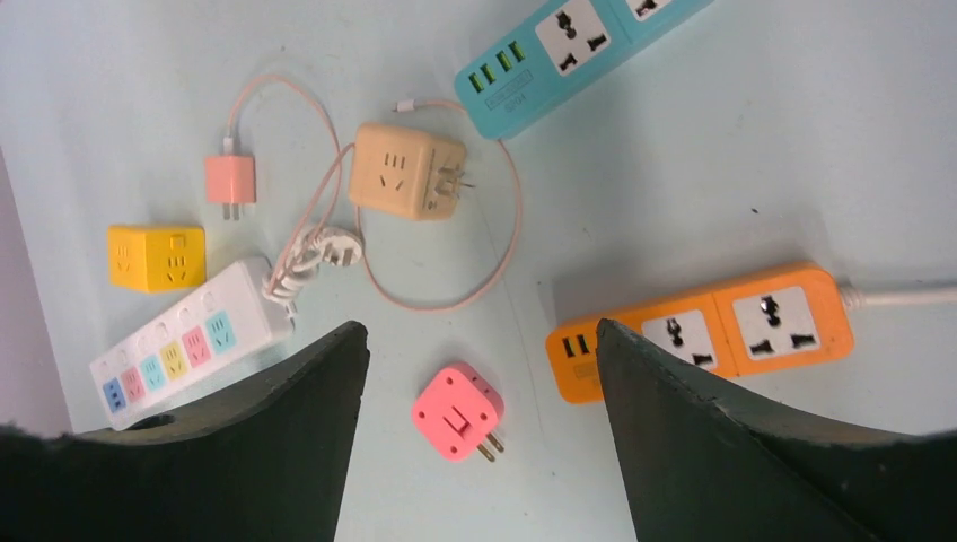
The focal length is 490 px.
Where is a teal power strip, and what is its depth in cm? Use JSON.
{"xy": [579, 36], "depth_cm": 27.5}
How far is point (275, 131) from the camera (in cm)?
42.9
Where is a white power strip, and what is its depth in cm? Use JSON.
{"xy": [224, 322], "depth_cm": 44.1}
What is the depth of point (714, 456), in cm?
7.5
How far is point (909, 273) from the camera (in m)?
0.25
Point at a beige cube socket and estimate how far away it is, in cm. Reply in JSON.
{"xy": [406, 160], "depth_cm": 30.6}
